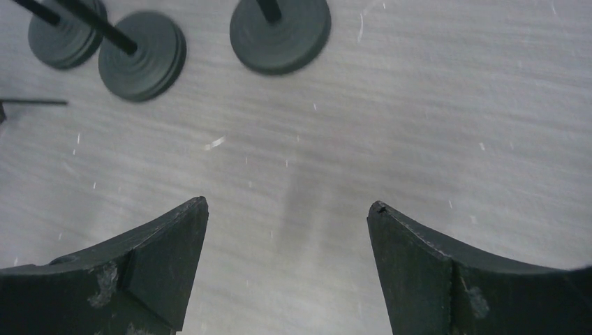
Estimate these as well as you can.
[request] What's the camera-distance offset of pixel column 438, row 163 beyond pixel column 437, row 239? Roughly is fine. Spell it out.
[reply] seventeen centimetres
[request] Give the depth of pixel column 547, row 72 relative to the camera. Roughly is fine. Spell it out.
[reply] twenty-six centimetres
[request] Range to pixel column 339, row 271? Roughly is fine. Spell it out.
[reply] twenty-seven centimetres
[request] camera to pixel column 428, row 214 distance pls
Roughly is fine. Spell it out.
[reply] twenty-six centimetres
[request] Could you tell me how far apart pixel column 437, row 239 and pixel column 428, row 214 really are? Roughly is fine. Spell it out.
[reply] eighteen centimetres
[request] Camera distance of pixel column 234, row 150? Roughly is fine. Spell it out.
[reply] thirty-two centimetres
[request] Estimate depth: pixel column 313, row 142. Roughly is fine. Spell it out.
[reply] thirty centimetres
